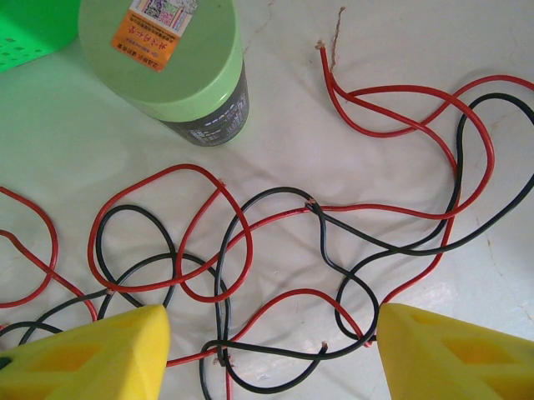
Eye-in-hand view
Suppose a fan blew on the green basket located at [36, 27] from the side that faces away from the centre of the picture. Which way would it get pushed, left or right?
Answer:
right
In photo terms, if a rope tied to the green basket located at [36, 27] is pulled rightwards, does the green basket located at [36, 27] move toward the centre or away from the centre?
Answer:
toward the centre
